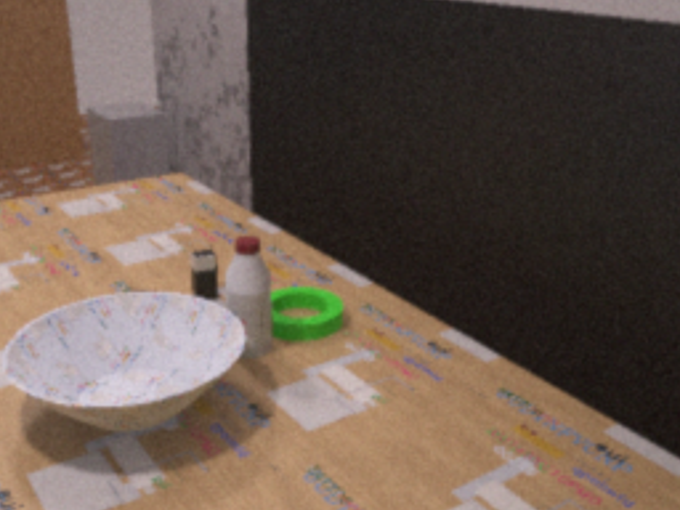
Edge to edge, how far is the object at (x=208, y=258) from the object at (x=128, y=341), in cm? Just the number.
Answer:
13
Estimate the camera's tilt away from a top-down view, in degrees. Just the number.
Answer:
68
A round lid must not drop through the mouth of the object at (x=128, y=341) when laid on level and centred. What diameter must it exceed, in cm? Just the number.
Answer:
24
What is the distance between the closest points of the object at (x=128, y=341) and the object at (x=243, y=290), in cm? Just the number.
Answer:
2
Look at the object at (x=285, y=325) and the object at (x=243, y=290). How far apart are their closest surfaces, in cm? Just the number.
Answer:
1
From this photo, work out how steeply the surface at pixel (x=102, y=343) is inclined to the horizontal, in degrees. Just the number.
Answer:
46
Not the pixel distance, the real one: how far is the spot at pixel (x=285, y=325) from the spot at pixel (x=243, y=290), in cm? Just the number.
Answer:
10
